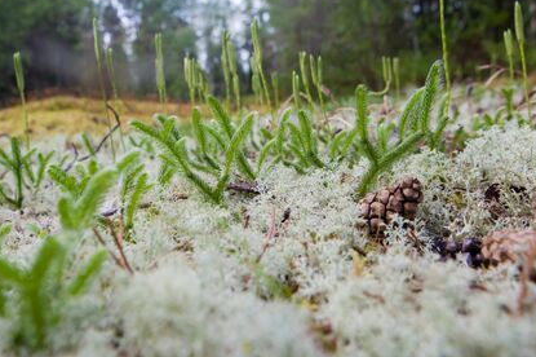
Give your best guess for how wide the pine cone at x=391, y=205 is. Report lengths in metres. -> 0.024 metres
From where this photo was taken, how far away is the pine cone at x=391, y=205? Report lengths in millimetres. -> 291 millimetres
